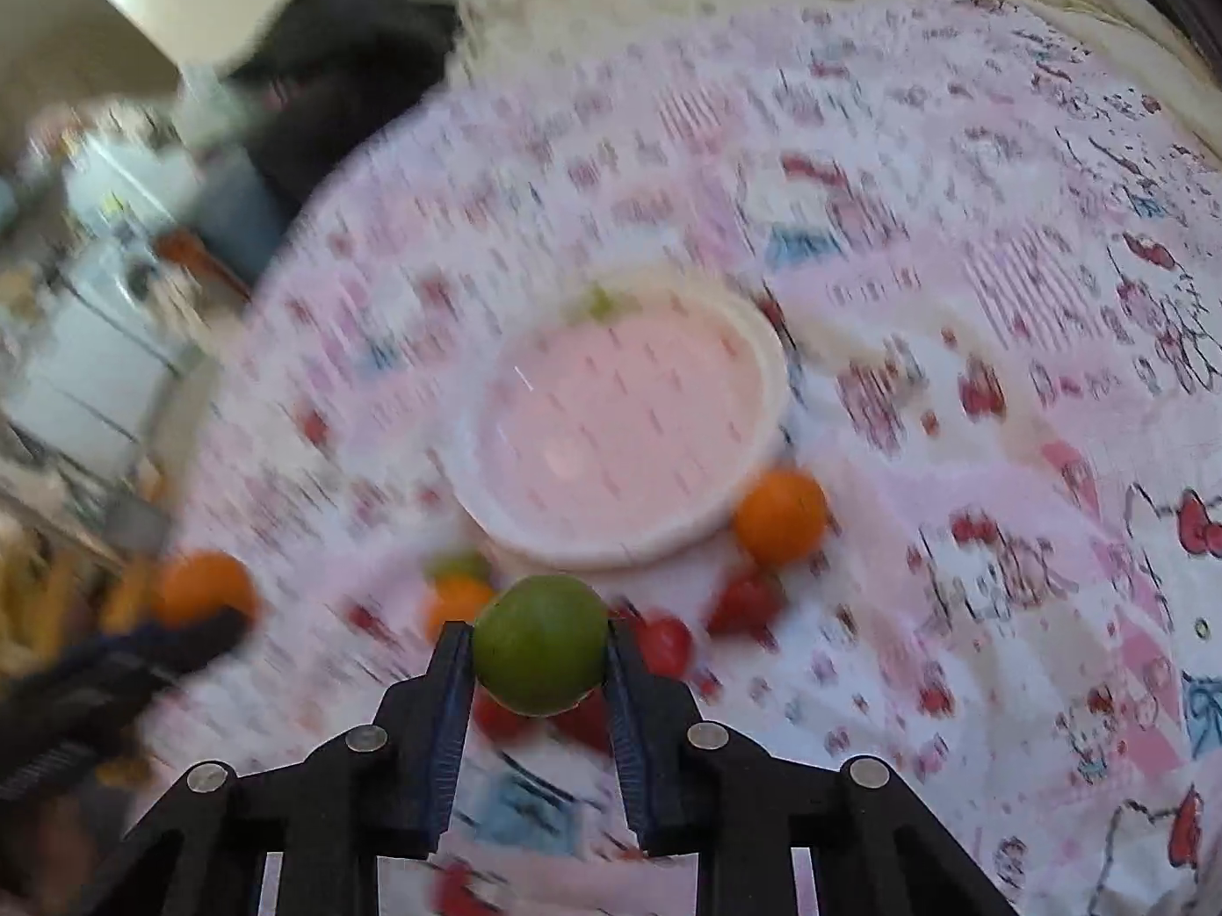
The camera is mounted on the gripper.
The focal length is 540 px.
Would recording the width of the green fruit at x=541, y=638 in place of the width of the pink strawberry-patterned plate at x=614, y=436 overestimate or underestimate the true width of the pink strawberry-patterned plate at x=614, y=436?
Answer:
Underestimate.
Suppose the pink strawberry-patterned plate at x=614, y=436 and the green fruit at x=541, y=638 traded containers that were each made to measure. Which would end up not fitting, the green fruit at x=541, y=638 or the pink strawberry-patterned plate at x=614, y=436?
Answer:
The pink strawberry-patterned plate.
